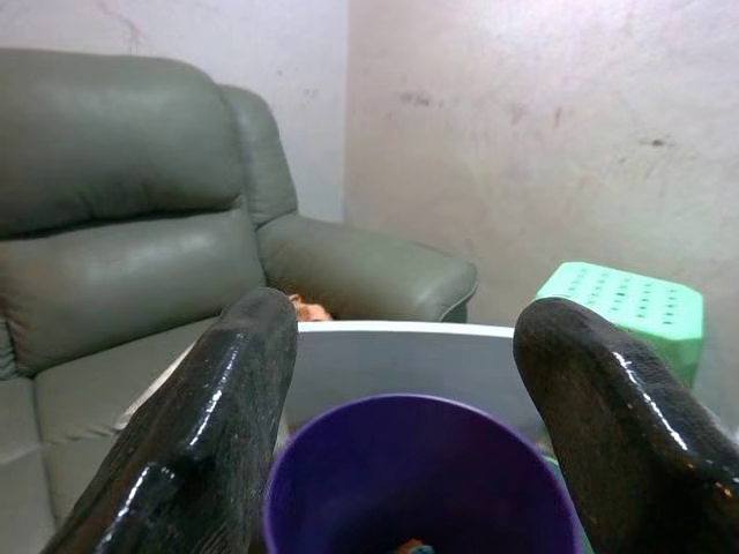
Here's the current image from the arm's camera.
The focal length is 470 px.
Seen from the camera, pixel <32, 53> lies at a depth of 0.911 meters.
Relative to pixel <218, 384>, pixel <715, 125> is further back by 0.801 meters.
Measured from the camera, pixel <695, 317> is 0.793 meters away.
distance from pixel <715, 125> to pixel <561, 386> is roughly 1.038 meters
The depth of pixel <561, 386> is 0.083 meters.
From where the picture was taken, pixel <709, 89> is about 0.863 meters away.
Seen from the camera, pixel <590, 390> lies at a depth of 0.073 meters.
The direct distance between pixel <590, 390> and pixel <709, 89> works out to 1.057 meters.
